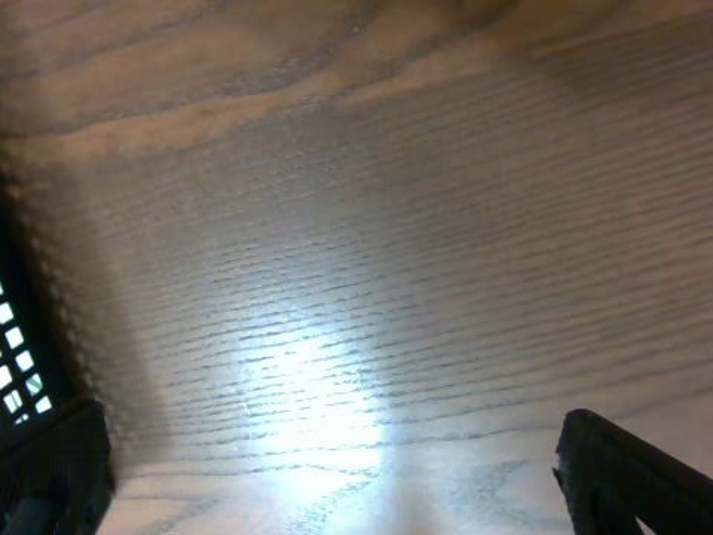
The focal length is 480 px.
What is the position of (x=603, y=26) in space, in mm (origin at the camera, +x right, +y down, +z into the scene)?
(92, -91, 184)

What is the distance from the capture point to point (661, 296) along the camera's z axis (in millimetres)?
212

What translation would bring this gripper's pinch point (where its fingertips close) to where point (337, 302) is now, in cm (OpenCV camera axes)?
(-0.3, -1.8, 12.8)

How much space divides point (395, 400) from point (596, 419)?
0.153 metres

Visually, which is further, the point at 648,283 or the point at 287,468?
the point at 287,468

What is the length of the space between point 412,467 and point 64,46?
253 millimetres

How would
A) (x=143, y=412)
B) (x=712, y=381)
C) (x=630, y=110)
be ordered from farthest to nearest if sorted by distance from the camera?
(x=143, y=412), (x=712, y=381), (x=630, y=110)

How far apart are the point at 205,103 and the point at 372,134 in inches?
2.84

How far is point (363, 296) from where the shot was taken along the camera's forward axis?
8.69 inches

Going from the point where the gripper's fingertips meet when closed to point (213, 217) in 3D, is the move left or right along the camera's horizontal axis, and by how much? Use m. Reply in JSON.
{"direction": "left", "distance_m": 0.059}

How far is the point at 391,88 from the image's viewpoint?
0.641ft

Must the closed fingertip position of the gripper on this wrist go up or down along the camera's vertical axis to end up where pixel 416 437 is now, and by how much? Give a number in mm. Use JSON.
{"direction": "down", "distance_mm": 49}

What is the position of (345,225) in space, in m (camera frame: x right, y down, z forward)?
(-0.005, -0.019, 0.212)

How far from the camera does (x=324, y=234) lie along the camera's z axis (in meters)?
0.214

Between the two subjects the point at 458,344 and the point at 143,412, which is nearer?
the point at 458,344

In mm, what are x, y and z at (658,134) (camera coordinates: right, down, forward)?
(118, -52, 194)

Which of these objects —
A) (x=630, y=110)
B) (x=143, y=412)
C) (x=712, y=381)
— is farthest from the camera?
(x=143, y=412)

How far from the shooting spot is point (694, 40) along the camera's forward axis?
184mm

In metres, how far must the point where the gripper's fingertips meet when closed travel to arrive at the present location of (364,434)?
0.155

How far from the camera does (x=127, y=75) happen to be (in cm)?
20.0

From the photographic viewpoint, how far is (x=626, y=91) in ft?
0.625

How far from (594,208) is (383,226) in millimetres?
87

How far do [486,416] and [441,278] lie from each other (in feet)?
0.239

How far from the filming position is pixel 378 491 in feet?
0.820

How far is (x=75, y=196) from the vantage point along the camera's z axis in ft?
0.710

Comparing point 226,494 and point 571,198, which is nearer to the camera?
point 571,198

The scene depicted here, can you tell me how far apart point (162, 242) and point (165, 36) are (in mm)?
89
